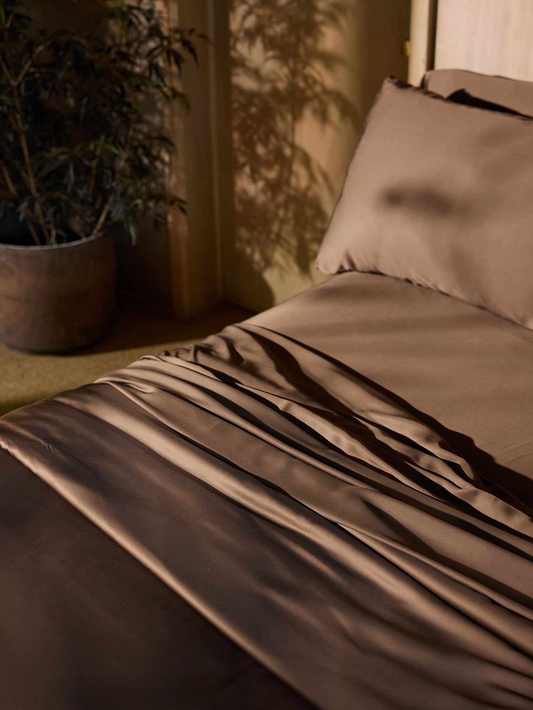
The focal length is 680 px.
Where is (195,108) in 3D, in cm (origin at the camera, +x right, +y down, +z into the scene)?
(-27, -93, 254)

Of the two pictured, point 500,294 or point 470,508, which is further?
point 500,294

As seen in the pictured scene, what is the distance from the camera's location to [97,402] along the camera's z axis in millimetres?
1247

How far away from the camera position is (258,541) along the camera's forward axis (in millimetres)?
939

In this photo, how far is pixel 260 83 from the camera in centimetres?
245

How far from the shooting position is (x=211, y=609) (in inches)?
33.0

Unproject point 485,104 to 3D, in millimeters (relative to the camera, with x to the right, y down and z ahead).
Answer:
(542, -620, 1674)

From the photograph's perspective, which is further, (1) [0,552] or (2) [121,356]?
(2) [121,356]

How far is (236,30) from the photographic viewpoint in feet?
7.97

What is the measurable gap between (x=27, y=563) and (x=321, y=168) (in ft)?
6.10

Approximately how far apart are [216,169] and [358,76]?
2.34ft

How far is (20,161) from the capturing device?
2.48 metres

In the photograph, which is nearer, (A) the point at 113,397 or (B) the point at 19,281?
(A) the point at 113,397

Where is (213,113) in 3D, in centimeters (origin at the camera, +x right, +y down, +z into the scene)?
(-21, -94, 261)

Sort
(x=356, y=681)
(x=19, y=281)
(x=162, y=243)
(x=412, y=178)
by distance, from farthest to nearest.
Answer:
1. (x=162, y=243)
2. (x=19, y=281)
3. (x=412, y=178)
4. (x=356, y=681)

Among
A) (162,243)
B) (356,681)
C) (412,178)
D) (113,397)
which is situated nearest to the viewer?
(356,681)

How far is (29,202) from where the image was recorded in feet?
7.86

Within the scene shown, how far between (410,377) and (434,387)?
0.05 m

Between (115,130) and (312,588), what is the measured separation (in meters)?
1.90

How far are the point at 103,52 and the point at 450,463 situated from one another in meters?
1.80

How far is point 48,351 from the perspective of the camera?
253 cm

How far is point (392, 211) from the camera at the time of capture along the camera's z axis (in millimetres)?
1564

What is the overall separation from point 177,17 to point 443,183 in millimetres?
1354
